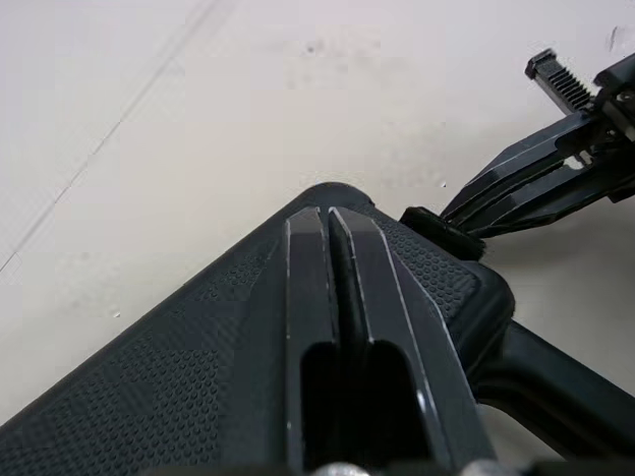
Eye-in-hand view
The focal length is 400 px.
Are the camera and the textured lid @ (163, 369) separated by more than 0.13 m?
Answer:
no
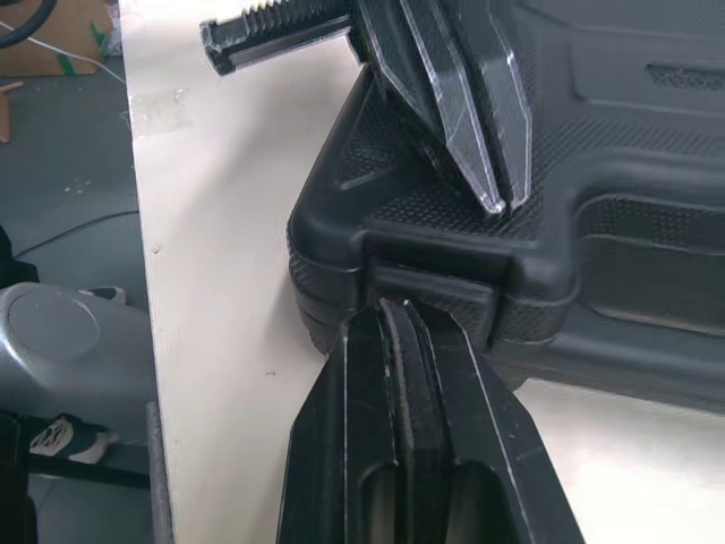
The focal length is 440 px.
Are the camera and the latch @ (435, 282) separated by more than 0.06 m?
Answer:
yes
